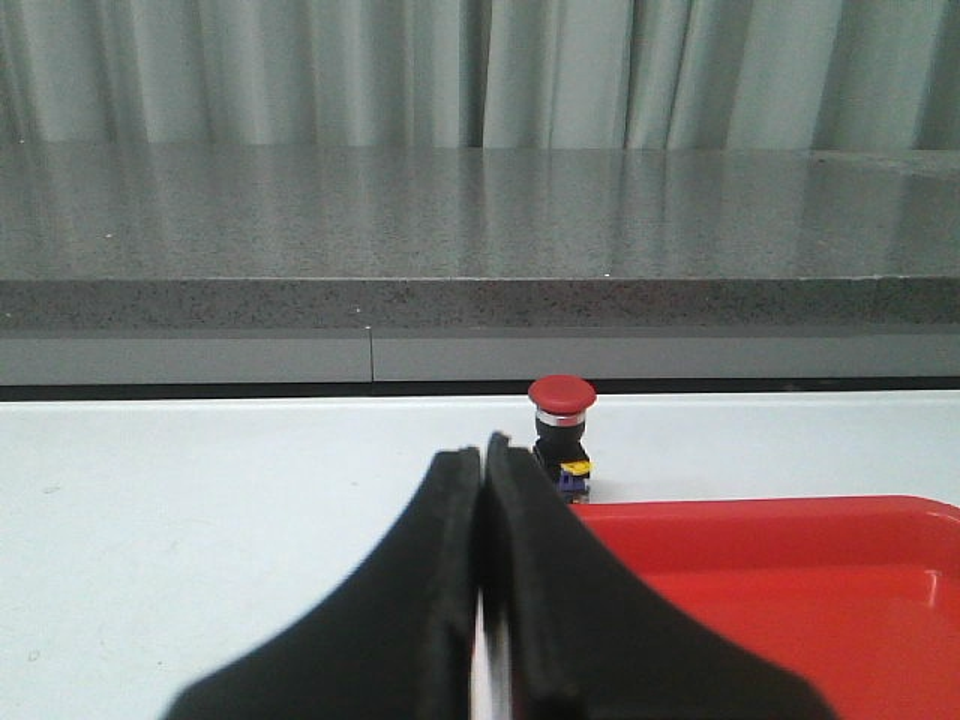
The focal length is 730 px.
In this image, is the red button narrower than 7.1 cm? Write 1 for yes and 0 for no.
1
